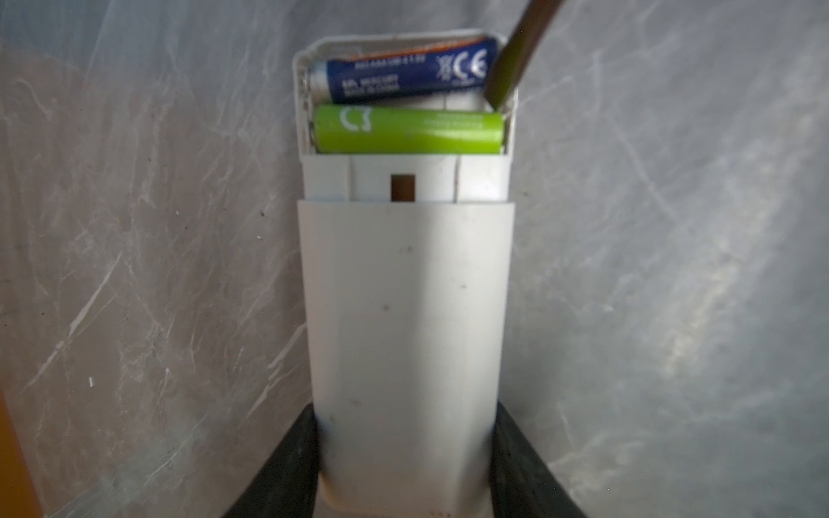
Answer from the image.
- To put the smooth white remote control at (x=406, y=314) at the blue battery at (x=404, y=71), which way in the frame must it move? Answer with up or down.
- up
- The glossy green battery at (x=408, y=133) is the goal: which vertical direction on screen gets the smooth white remote control at (x=406, y=314) there?
- up
